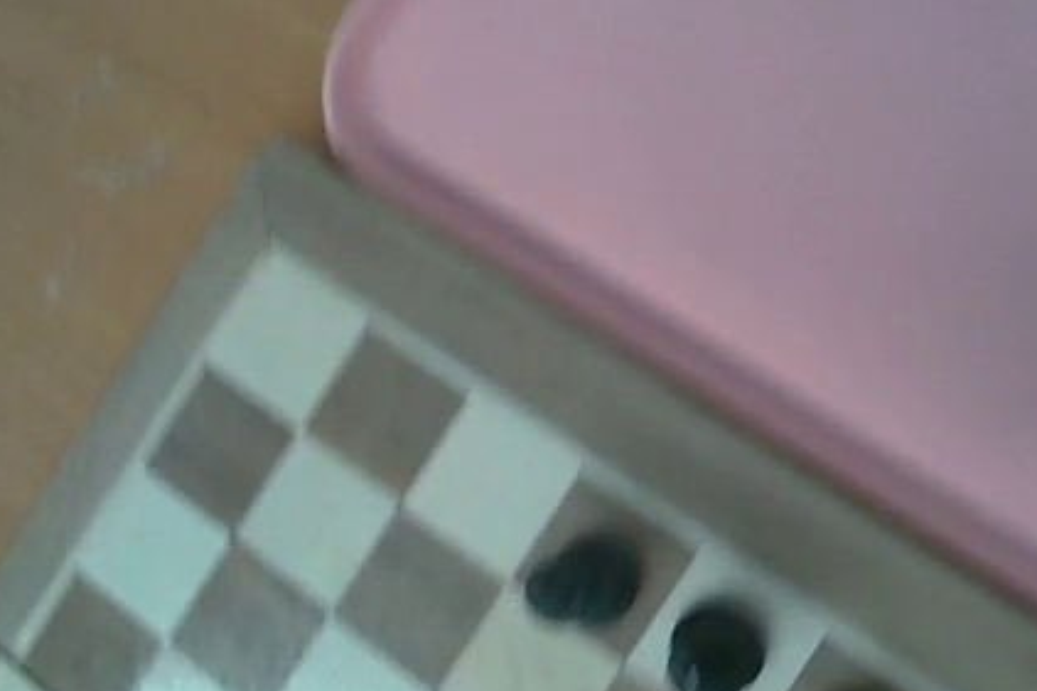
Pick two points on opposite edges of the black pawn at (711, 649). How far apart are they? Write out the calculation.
True size ≈ 1.9 cm
Opposite edges: (681, 619), (747, 685)
Apparent size = √((747 - 681)² + (685 - 619)²) = 93 px
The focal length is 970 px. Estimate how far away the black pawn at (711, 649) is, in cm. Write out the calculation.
Distance = focal length × true size / apparent size = 970 × 1.9 / 93 = 19.8 cm
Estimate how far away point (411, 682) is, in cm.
21.3
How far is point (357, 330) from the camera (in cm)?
22.4
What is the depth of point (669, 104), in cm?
23.6
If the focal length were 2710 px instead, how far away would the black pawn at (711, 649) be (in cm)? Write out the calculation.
Distance = focal length × true size / apparent size = 2710 × 1.9 / 93 = 55.4 cm
